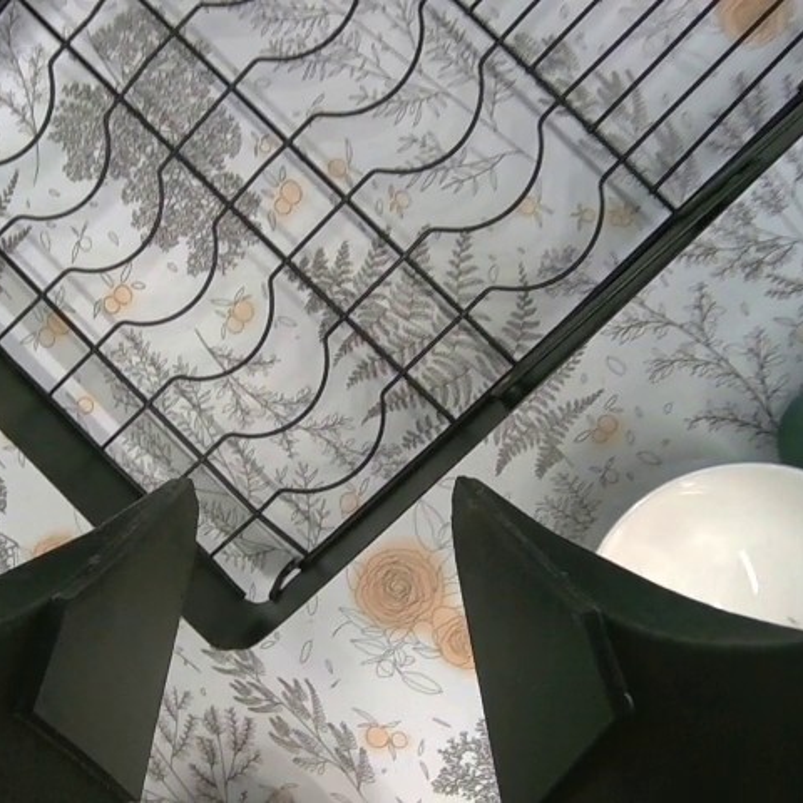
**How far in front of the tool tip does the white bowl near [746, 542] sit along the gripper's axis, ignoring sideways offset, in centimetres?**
6.3

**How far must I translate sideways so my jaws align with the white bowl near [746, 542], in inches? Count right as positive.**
+7.5

